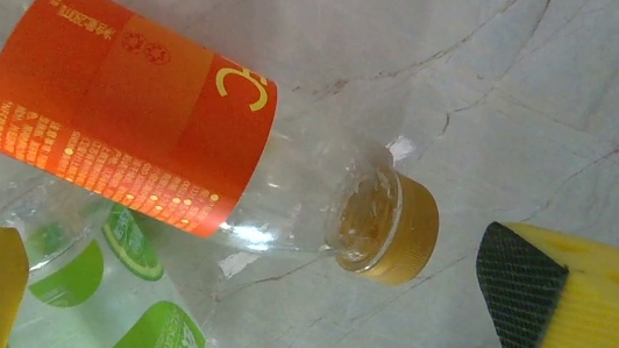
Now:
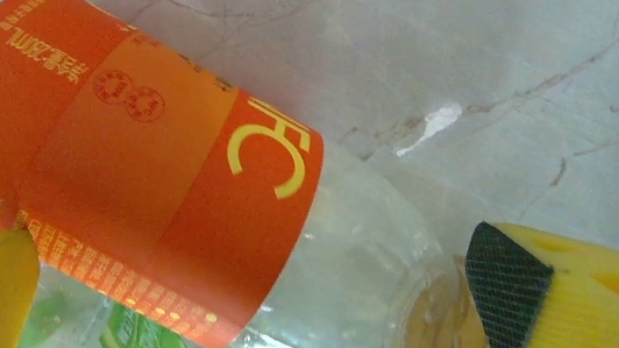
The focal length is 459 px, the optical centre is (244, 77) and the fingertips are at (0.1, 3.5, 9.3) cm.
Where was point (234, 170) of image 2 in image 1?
[221, 93]
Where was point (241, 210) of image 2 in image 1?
[229, 117]
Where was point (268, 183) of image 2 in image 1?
[244, 101]
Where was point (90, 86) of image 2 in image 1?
[119, 42]
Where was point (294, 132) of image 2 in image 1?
[256, 75]
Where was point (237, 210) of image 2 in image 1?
[227, 117]
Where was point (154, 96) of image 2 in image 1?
[162, 48]
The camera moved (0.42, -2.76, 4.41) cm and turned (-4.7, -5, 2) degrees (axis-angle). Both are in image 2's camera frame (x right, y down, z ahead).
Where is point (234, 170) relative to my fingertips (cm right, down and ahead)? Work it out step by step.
In image 1: (221, 93)
Lens distortion: small
Without the rotation = (221, 93) rotated by (4.7, 5, -2) degrees = (261, 55)
Parallax in y = 55 − 170 = -115 px
Pixels from centre = 55 − 77 = -22 px
Depth = (focal length × move down − pixels from centre × move ahead) ÷ parallax = (459 × (-2.76) − (-22) × 4.41) ÷ (-115) = (-1266.84 − (-97.02)) ÷ (-115) = -1169.82 ÷ (-115) = 10.2 cm
Right of the camera = (x − centre x) × depth ÷ focal length = (234 − 244) × 10.2 ÷ 459 = -0.2 cm
Down from the camera = (y − centre y) × depth ÷ focal length = (170 − 77) × 10.2 ÷ 459 = 2.1 cm
Offset = (right, down, depth) − fingertips = (-0.2, 2.1, 10.2) − (0.1, 3.5, 9.3) = (-0.3, -1.4, 0.9) cm
If I closed now, would that point be between the fingertips? maybe
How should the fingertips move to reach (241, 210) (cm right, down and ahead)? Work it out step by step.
In image 1: (229, 117)
Lens distortion: small
Without the rotation = (229, 117) rotated by (4.7, 5, -2) degrees = (270, 79)
Parallax in y = 79 − 210 = -131 px
Pixels from centre = 79 − 77 = 2 px
Depth = (focal length × move down − pixels from centre × move ahead) ÷ parallax = (459 × (-2.76) − 2 × 4.41) ÷ (-131) = (-1266.84 − 8.82) ÷ (-131) = -1275.66 ÷ (-131) = 9.7 cm
Right of the camera = (x − centre x) × depth ÷ focal length = (241 − 244) × 9.7 ÷ 459 = -0.1 cm
Down from the camera = (y − centre y) × depth ÷ focal length = (210 − 77) × 9.7 ÷ 459 = 2.8 cm
Offset = (right, down, depth) − fingertips = (-0.1, 2.8, 9.7) − (0.1, 3.5, 9.3) = (-0.2, -0.7, 0.4) cm
If I closed now, would that point be between the fingertips? maybe
